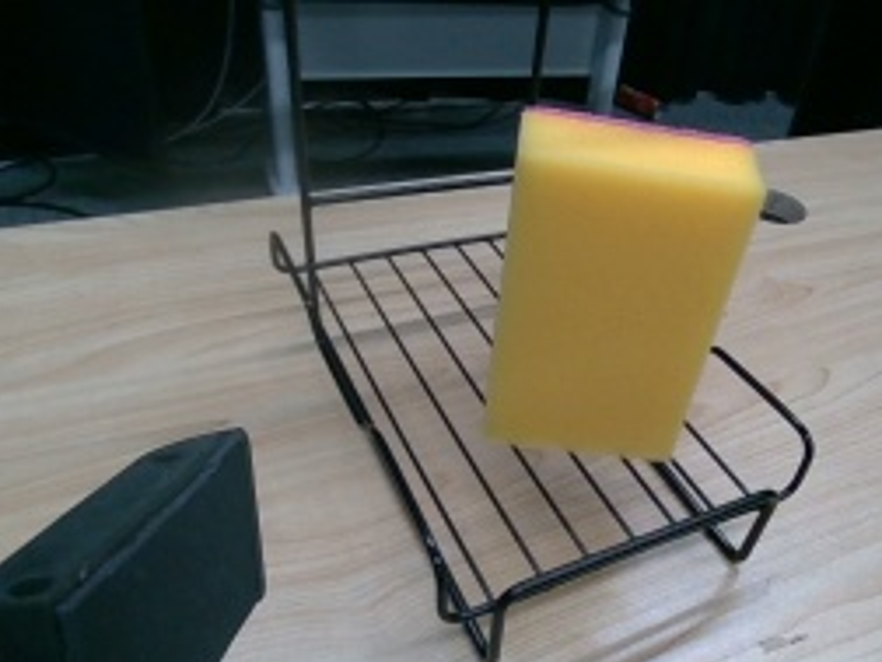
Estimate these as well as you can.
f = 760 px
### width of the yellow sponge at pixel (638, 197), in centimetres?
6.5 centimetres

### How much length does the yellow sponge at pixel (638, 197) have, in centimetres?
10.8 centimetres

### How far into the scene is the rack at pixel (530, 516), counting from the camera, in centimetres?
29.9 centimetres

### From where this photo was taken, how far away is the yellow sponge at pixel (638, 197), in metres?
0.209 metres

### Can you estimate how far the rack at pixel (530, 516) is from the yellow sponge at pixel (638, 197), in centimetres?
13.7 centimetres

